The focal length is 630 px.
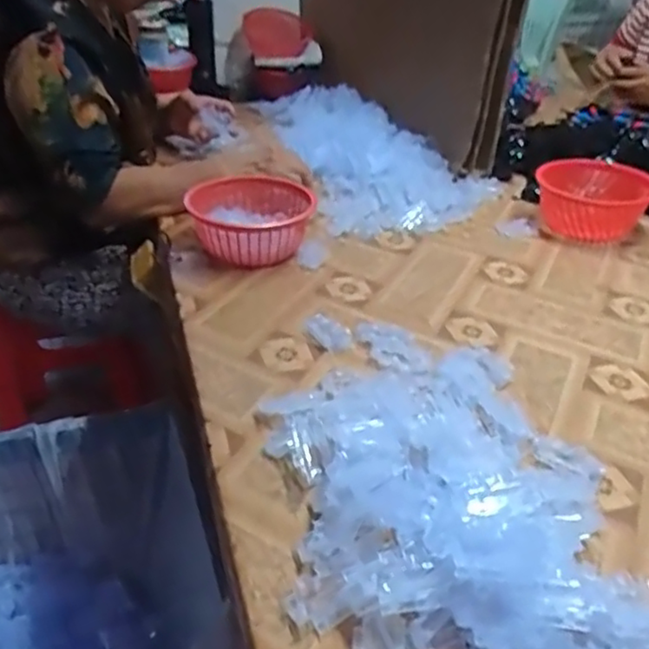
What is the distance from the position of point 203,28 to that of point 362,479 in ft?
4.43

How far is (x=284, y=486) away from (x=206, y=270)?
43.6cm

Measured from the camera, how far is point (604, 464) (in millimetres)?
626

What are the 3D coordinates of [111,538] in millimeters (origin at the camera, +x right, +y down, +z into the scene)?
(-410, 412, 1186)

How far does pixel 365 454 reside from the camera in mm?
579

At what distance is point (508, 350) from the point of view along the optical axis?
2.617 feet

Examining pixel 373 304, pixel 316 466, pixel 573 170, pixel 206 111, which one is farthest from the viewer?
pixel 206 111

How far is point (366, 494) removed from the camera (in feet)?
1.76

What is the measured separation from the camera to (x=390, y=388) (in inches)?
27.23

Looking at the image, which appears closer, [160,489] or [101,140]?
[101,140]

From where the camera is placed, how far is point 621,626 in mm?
437

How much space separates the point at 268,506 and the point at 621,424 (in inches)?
15.60

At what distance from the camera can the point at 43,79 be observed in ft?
3.31

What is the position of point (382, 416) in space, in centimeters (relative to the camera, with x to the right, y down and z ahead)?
(5.7, 9.1, 62.4)

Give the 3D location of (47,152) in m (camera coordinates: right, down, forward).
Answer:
(-0.448, -0.277, 1.047)

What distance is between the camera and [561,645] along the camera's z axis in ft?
1.38

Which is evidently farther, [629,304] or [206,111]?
[206,111]

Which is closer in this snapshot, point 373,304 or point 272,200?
point 373,304

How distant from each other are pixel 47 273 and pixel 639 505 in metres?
1.03

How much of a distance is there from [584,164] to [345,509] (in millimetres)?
873

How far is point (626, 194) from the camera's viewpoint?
1054 millimetres

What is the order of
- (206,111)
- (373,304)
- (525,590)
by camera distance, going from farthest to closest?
1. (206,111)
2. (373,304)
3. (525,590)
